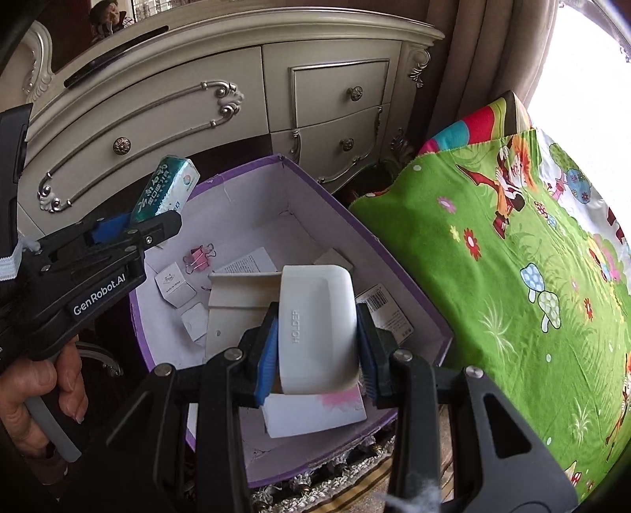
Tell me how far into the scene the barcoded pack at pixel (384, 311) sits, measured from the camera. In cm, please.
23.9
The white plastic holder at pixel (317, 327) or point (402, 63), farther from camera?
point (402, 63)
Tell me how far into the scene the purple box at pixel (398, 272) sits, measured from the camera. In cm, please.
22.0
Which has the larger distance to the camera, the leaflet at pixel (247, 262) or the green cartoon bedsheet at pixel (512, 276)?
leaflet
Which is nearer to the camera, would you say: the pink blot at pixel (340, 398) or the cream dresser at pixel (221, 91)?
pink blot
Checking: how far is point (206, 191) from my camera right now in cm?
28.5
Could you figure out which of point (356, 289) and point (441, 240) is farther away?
point (356, 289)
